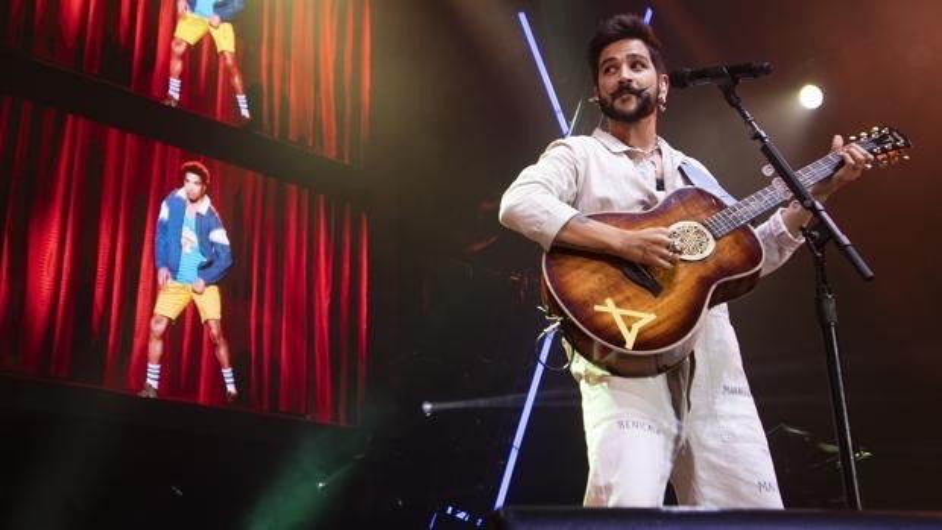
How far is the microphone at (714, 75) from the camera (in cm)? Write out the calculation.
Edges: (669, 79), (772, 69)
Actual size across the view: about 31.6 cm
Size in pixels = sqrt((772 - 669)^2 + (79 - 69)^2) = 103 px
Focal length: about 1010 px
Distance from the camera = focal length * actual size / size in pixels = 1010 * 31.6 / 103 = 309.9 cm
